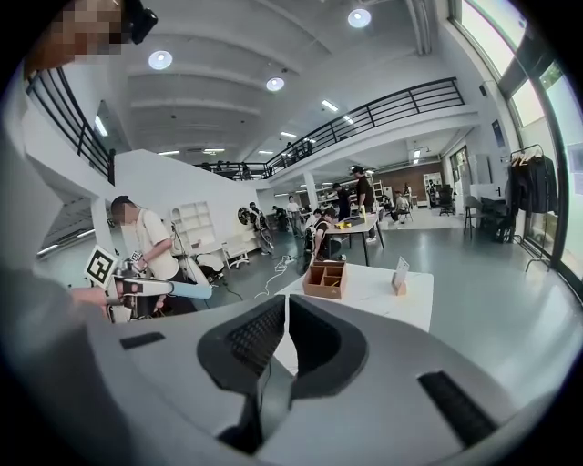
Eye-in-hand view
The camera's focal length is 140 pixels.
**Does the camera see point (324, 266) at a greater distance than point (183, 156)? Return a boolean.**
false

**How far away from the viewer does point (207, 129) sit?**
approx. 442 cm

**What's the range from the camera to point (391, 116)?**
approx. 245 cm

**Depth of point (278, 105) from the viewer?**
approx. 404 cm

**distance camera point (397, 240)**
approx. 265 cm

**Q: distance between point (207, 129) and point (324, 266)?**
approx. 675 cm

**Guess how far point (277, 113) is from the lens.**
approx. 434 cm

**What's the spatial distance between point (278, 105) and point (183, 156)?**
approx. 442 cm

